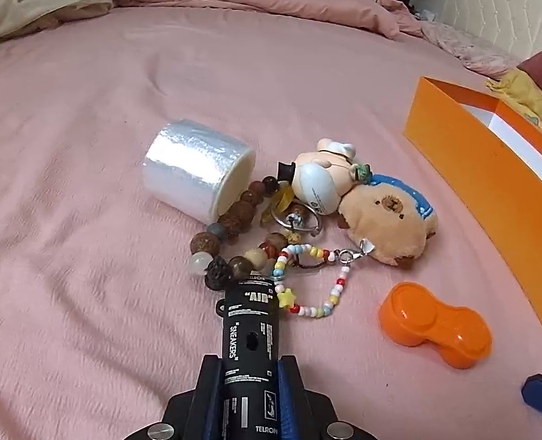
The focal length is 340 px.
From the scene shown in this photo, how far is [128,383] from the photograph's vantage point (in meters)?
0.101

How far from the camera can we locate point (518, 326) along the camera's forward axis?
157 millimetres

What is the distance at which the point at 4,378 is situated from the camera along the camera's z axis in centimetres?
8.6

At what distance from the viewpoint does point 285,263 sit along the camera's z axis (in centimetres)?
14.5

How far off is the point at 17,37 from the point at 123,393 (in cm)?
84.7

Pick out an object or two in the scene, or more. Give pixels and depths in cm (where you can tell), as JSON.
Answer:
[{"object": "coloured bead chain", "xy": [320, 292]}, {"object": "black tube", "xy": [248, 331], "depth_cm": 11.7}, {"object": "small figurine", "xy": [325, 176], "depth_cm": 16.8}, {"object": "plush bear", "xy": [391, 226], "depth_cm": 15.8}, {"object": "wooden bead bracelet", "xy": [231, 233]}, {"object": "clear tape roll", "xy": [195, 174]}]

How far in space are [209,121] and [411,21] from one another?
52.92 inches

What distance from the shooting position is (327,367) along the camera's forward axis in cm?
12.2

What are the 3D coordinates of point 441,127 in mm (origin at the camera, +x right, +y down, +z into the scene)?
(148, -86, 263)

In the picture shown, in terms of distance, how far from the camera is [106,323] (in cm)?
11.8

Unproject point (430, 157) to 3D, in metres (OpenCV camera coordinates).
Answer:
(0.144, -0.061, 0.281)

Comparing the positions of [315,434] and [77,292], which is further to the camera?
[77,292]

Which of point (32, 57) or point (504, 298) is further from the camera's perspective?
point (32, 57)

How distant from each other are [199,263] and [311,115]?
0.668 ft

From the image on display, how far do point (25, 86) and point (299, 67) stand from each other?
13.16 inches

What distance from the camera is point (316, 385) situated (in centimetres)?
11.6

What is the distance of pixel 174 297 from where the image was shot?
0.133m

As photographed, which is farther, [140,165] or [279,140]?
[279,140]
